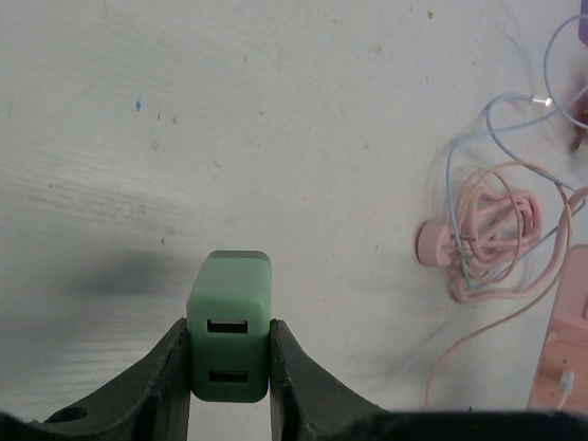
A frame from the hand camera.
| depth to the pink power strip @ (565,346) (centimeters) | 24.3 |
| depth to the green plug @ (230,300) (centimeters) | 12.0 |
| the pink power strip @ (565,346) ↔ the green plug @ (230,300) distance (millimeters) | 231 |
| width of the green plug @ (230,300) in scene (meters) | 0.024 |
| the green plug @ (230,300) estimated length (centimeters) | 5.2 |
